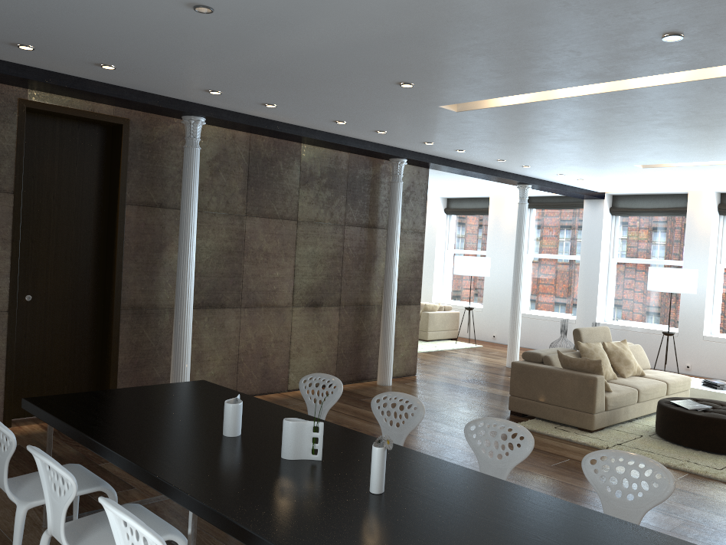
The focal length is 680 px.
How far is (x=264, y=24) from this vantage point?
13.1 ft

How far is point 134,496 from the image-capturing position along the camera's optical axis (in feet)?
14.6

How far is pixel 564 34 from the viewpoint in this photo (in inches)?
153

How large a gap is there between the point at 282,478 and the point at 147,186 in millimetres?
4470

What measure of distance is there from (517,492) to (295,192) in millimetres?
5524

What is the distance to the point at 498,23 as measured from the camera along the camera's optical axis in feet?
12.3

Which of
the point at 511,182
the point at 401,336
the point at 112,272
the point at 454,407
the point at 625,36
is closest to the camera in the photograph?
the point at 625,36

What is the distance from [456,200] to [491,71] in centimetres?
1030

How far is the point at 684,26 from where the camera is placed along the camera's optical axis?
12.0 feet

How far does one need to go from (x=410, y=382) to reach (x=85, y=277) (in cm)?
437

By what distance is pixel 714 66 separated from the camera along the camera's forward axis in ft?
14.2

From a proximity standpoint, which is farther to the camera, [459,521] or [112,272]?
[112,272]

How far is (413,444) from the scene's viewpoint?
6.09 metres

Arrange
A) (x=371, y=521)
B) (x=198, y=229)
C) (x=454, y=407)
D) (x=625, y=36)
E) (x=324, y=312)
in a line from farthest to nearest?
(x=324, y=312) → (x=454, y=407) → (x=198, y=229) → (x=625, y=36) → (x=371, y=521)

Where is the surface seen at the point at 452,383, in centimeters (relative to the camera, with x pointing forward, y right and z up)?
(912, 120, -149)

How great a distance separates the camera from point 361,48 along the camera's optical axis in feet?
14.4

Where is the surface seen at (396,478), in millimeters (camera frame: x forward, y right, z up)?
(2907, 142, -881)

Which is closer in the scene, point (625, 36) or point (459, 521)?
point (459, 521)

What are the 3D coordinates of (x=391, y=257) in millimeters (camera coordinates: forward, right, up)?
(8654, 366, 185)

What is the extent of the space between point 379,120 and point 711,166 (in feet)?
14.7

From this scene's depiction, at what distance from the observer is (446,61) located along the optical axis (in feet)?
15.0

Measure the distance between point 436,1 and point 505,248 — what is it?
1056 cm

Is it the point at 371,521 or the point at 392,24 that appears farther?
the point at 392,24
